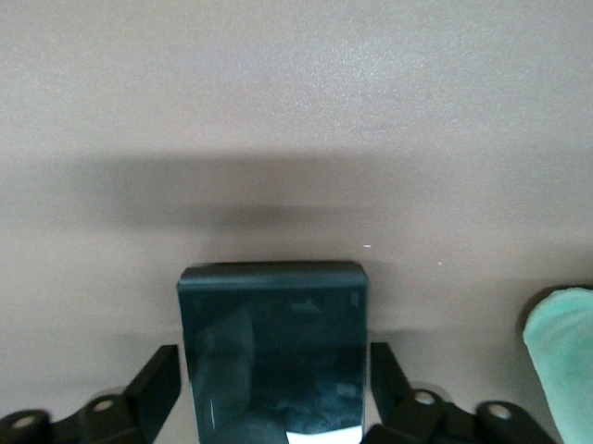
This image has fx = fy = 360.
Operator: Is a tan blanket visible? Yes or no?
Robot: no
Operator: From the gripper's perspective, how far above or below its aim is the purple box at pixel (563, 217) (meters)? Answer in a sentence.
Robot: I can't answer that: there isn't a purple box in the photo.
